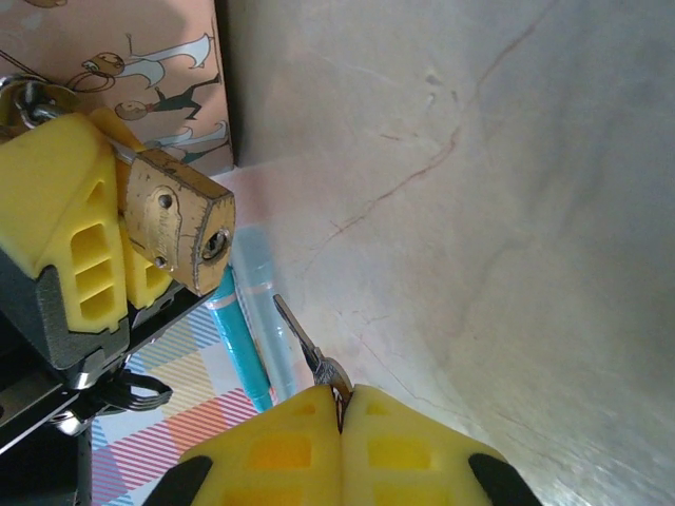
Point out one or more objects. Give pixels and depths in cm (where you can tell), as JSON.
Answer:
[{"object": "small silver key", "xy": [308, 342]}, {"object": "brass padlock", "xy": [174, 226], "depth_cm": 9.9}]

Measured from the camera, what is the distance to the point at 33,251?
0.318 feet

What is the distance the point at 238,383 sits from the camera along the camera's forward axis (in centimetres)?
71.5

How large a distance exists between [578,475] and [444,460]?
2.2 cm

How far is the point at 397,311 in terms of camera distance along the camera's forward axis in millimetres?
106

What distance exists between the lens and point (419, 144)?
7.4cm

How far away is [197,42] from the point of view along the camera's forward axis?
13.7cm

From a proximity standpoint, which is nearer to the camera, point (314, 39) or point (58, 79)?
point (314, 39)

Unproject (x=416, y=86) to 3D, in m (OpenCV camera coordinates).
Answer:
(0.014, -0.028, 0.069)

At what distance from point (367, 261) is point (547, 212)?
6.2 cm

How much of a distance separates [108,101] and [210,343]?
0.606 m

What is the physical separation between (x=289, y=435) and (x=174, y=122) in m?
0.145

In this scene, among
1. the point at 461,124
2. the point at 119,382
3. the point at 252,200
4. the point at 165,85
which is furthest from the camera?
the point at 252,200

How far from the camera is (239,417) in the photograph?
2.353ft

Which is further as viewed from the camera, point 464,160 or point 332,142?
point 332,142

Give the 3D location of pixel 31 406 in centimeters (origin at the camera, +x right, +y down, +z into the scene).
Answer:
(-10.0, 5.0, 13.6)

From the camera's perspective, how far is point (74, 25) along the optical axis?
0.109 metres

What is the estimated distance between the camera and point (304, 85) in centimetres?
11.2
